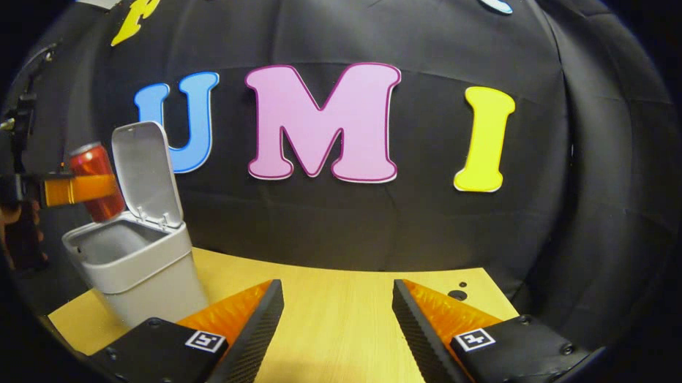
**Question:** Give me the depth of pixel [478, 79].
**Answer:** 446 mm.

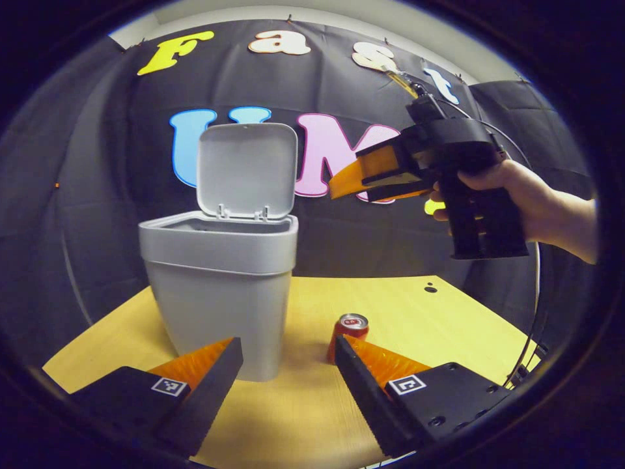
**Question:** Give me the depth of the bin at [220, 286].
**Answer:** 198 mm.

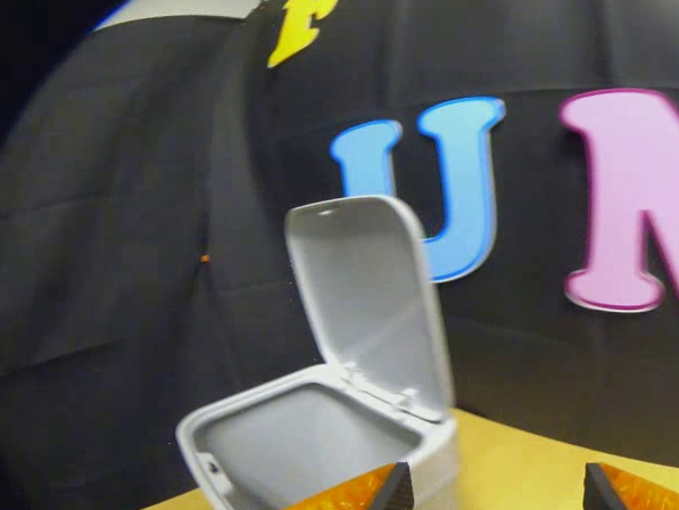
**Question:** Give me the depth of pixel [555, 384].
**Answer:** 439 mm.

